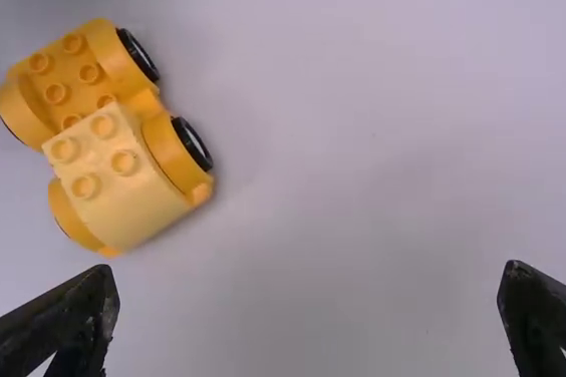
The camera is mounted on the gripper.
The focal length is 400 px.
Distance, please: fingertips to the block at pixel (108, 166). Measure in mm. A rough figure will do. Tell me briefly.
approx 89 mm
